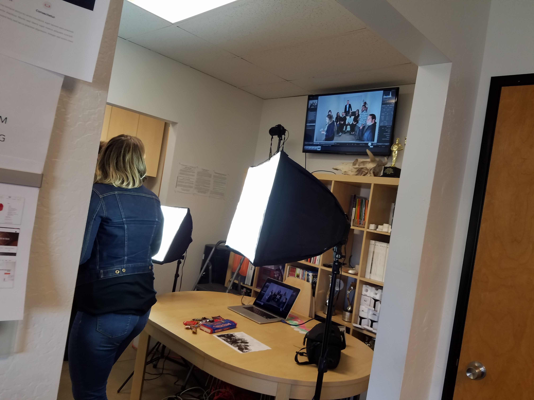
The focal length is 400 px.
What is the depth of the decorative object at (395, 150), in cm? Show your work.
Opposite edges: (398, 138), (387, 177)
Physical size ≈ 29.9 cm
Size in pixels = √((398 − 387)² + (177 − 138)²) = 41 px
Distance = focal length × physical size / size in pixels = 400 × 29.9 / 41 = 291.7 cm
